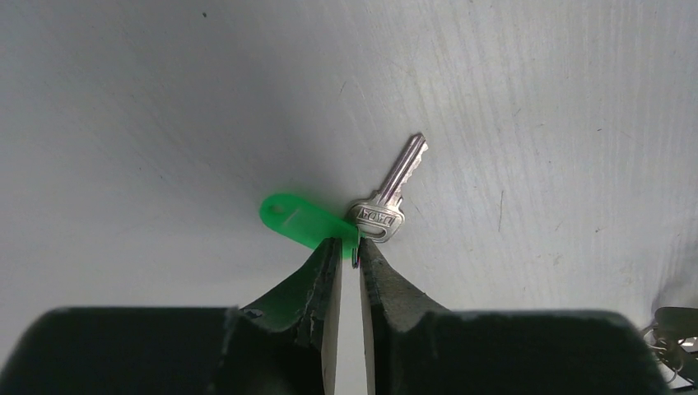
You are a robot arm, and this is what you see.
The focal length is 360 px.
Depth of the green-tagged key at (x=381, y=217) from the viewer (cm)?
Around 15 centimetres.
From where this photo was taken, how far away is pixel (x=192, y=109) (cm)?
Around 12 centimetres.
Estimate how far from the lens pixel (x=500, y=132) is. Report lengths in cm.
Around 12 centimetres.
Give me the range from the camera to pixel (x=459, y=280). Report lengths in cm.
Around 18 centimetres.
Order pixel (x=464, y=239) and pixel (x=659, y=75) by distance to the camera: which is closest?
Pixel (x=659, y=75).
